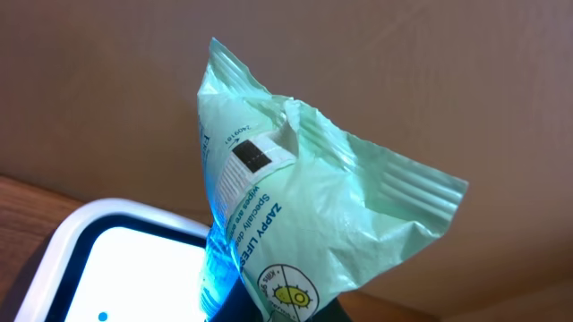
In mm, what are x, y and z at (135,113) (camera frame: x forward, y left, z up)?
(167, 86, 27)

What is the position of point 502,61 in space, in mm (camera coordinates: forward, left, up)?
(177, -135, 61)

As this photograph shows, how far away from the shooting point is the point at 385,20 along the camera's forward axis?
15.1cm

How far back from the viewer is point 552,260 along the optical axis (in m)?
0.438

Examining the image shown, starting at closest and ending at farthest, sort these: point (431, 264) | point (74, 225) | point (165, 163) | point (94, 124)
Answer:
point (74, 225) < point (94, 124) < point (165, 163) < point (431, 264)

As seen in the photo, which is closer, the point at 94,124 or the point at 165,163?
the point at 94,124

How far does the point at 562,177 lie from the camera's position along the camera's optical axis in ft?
0.905

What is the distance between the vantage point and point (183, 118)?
6.85 inches

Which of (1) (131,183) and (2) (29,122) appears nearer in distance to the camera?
(2) (29,122)

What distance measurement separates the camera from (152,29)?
0.453 feet

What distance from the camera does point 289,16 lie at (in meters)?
0.144

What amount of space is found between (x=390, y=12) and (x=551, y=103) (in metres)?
0.151

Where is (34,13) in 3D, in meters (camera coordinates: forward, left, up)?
(0.125, 0.109, 0.064)

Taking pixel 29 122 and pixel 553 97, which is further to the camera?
pixel 553 97

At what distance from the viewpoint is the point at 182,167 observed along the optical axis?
7.95 inches

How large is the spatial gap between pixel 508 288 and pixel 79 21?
0.713 metres

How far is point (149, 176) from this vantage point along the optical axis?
0.204m

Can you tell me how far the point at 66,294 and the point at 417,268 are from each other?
419mm

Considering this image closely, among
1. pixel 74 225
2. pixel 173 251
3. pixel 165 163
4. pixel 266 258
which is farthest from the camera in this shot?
pixel 165 163

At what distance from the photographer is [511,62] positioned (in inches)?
7.02

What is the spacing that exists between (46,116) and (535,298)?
812mm

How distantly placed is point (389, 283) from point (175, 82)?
42.6 centimetres

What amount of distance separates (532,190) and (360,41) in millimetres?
265
